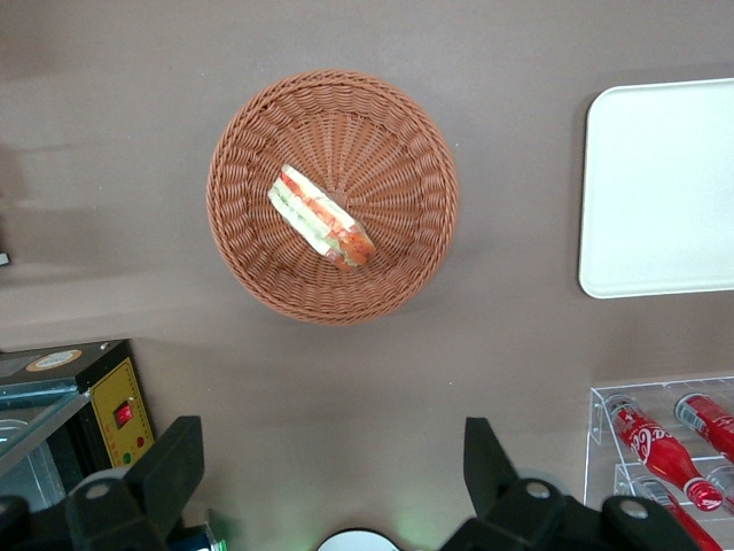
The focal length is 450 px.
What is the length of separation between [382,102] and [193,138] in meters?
0.24

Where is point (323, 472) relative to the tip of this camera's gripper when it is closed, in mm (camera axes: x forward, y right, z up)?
(517, -59, -240)

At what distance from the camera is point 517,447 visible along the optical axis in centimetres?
66.8

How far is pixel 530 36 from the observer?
20.45 inches

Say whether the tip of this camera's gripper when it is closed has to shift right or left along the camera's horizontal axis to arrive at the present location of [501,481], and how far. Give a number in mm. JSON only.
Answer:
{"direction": "right", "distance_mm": 46}

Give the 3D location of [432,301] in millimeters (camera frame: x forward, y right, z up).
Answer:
(606, 85, -27)

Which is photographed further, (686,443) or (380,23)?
(686,443)

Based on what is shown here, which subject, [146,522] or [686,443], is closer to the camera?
[146,522]

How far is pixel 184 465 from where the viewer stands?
134mm

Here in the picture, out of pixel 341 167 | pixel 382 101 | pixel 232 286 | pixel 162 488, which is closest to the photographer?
pixel 162 488

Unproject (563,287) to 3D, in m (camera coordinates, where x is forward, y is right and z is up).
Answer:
(0.601, 0.262, -0.008)

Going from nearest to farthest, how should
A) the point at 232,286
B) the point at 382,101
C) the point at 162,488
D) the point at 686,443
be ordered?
the point at 162,488
the point at 382,101
the point at 232,286
the point at 686,443

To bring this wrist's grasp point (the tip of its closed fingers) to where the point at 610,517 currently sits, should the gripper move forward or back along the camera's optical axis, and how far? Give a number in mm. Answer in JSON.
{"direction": "back", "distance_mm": 69}

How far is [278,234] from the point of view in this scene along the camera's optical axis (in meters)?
0.57

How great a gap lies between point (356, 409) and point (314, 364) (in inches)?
3.64

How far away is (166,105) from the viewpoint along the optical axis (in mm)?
540

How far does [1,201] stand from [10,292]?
12.3 centimetres

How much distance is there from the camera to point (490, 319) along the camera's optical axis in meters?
0.61

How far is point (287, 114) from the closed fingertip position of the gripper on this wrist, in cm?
44.3

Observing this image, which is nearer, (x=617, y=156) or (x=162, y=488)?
(x=162, y=488)

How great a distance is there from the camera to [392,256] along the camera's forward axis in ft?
1.90

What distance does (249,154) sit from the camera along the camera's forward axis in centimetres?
53.4

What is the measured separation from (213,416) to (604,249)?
59.7 centimetres

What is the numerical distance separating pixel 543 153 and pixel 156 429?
666mm

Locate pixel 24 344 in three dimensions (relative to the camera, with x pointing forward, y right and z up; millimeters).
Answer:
(624, -487, -89)

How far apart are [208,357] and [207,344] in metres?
0.02

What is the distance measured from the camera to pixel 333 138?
54.0cm
